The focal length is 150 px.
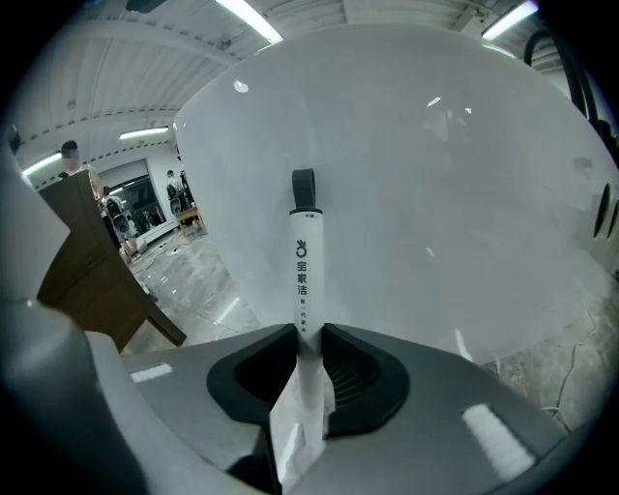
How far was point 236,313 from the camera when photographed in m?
0.57

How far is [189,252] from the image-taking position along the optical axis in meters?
1.35

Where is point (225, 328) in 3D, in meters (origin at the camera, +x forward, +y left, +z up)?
(0.513, 0.349, -0.322)

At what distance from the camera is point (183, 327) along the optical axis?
0.52 m

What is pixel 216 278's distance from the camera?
830mm

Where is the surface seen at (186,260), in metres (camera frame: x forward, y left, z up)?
(1.183, 1.224, -0.099)

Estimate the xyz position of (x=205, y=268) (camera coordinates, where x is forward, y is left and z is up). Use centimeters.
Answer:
(97.8, 80.5, -13.7)

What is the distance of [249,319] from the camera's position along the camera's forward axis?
54.2cm

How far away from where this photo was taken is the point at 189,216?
1.96m

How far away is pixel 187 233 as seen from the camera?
232.6 centimetres

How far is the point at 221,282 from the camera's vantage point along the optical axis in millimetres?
785

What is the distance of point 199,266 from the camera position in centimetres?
102.2
